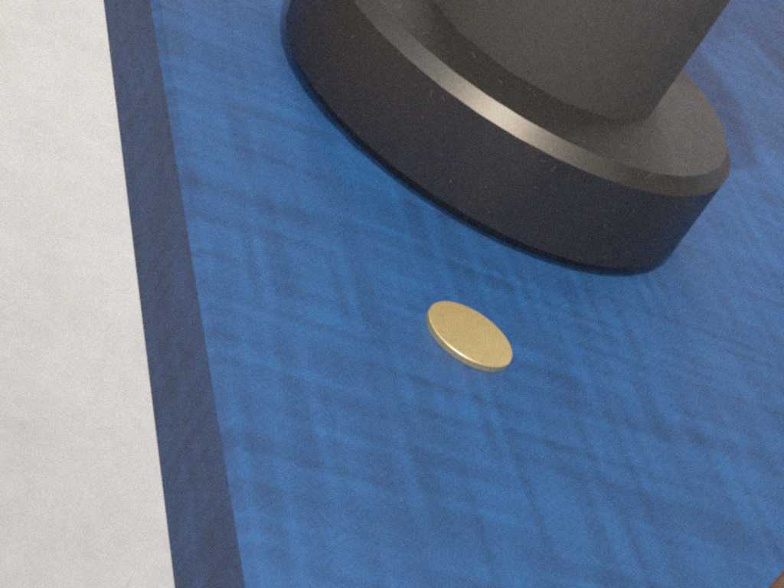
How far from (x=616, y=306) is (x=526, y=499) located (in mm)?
115

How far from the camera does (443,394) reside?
1.416 feet

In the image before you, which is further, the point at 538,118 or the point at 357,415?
the point at 538,118

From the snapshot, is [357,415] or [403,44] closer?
[357,415]

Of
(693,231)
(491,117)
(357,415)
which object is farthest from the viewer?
(693,231)

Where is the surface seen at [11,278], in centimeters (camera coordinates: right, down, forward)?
(-32.5, -1.3, 157.6)

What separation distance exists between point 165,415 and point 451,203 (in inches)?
4.91

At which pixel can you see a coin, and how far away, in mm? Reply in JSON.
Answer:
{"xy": [468, 336], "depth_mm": 455}

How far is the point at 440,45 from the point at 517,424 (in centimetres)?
11.9

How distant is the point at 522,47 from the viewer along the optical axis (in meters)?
0.51

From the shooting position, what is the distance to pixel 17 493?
1369mm

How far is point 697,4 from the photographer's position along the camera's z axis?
50.9 cm

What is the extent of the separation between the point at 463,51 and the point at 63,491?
0.95 meters

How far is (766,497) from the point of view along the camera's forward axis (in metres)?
0.47

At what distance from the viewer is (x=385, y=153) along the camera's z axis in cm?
50.4

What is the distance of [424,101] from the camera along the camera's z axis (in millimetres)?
495

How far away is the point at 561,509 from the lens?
0.42 meters

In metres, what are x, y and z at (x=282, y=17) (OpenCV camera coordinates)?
(-0.033, -0.083, 0.554)
